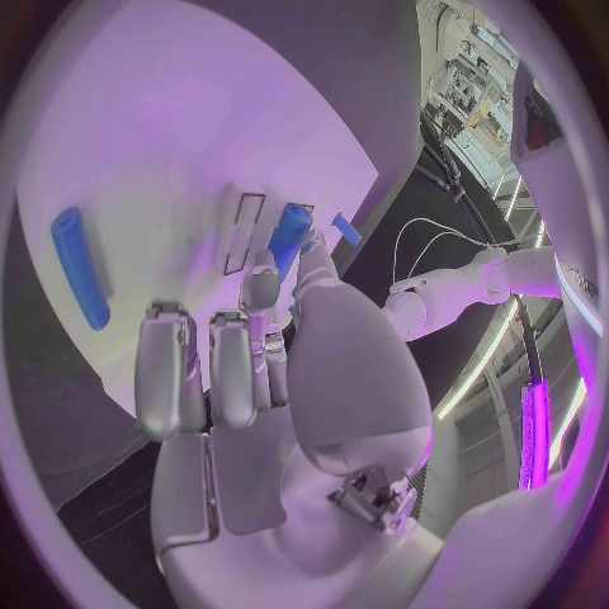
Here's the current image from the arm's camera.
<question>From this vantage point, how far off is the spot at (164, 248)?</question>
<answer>I'd estimate 3.2 inches.</answer>
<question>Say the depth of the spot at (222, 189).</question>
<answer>That's 3.5 inches.</answer>
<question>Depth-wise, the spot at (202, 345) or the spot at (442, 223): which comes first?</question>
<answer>The spot at (202, 345), I think.</answer>
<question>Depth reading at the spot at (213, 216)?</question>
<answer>Maybe 3.8 inches.</answer>
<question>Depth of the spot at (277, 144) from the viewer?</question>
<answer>Roughly 3.7 inches from the viewpoint.</answer>
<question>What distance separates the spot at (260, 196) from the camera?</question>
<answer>It's about 3.9 inches away.</answer>
